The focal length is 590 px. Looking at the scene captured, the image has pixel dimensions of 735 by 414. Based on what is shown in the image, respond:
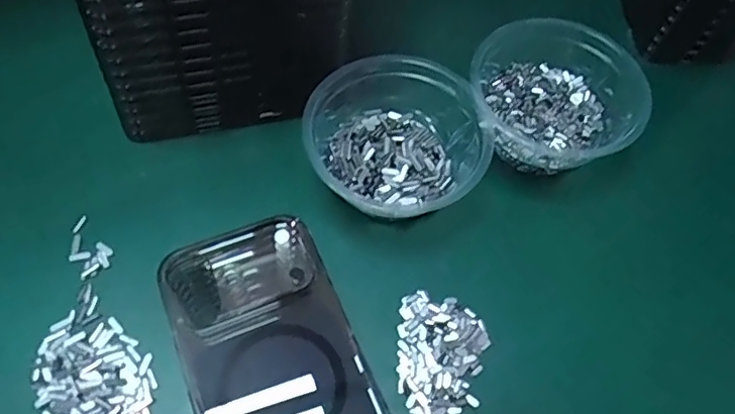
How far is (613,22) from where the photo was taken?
1.657 feet

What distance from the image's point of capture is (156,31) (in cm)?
33.2

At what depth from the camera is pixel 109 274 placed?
348mm

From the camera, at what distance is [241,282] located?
0.908 ft

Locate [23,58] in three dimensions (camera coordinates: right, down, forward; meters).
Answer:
(-0.257, -0.111, 0.439)

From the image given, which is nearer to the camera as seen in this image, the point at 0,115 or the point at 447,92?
the point at 447,92

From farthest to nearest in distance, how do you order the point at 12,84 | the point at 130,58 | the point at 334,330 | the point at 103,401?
the point at 12,84 > the point at 130,58 > the point at 103,401 > the point at 334,330

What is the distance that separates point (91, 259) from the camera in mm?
353

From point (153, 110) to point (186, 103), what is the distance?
2.2 cm

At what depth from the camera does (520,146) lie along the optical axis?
1.233 feet

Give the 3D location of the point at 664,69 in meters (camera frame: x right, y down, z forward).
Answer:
(0.231, -0.107, 0.456)

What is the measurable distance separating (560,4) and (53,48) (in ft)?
1.52

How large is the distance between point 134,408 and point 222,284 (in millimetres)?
96

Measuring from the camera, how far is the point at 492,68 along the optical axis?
0.41 m

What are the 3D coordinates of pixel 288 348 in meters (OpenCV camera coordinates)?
(-0.036, 0.065, 0.270)

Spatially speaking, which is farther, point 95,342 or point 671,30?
point 671,30

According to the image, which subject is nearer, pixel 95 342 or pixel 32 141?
pixel 95 342

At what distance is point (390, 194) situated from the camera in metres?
0.37

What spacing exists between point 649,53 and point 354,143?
25.0 centimetres

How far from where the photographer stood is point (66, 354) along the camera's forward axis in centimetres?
32.2

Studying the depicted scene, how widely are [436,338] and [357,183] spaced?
0.348 feet

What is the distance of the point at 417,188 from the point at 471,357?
0.11 metres

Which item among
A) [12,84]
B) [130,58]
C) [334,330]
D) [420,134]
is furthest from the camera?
[12,84]
